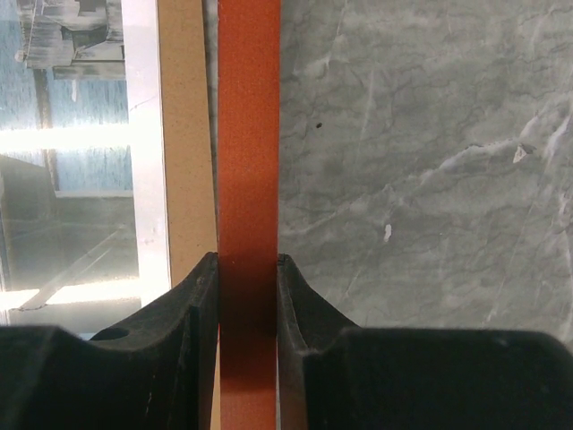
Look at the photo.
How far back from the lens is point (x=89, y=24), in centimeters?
15.1 centimeters.
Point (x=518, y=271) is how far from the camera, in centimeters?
20.8 centimeters.
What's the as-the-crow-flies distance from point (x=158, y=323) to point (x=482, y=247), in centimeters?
17.5 centimeters.
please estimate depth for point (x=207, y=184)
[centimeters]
17.0 centimeters.
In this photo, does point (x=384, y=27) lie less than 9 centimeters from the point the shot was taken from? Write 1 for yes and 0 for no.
0
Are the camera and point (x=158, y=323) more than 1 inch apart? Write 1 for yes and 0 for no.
1
